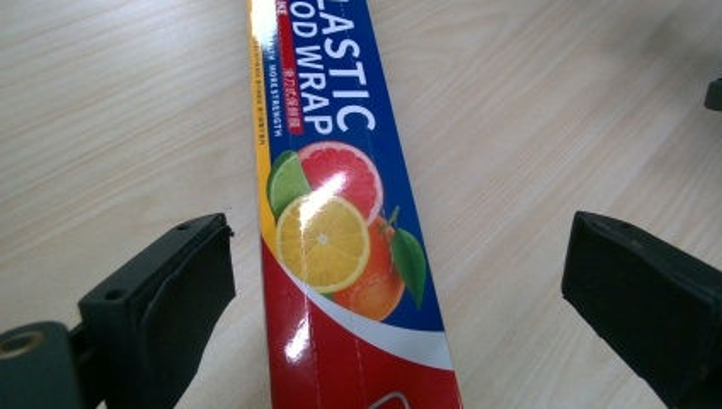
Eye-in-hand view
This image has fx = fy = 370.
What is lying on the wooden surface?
A food wrap box is lying on the wooden surface.
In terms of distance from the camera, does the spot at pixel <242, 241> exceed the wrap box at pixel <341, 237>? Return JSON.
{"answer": true}
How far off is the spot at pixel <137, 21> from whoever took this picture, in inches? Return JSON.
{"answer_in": 8}
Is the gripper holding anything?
No, its jaws are empty.
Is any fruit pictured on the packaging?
Yes, citrus fruit.
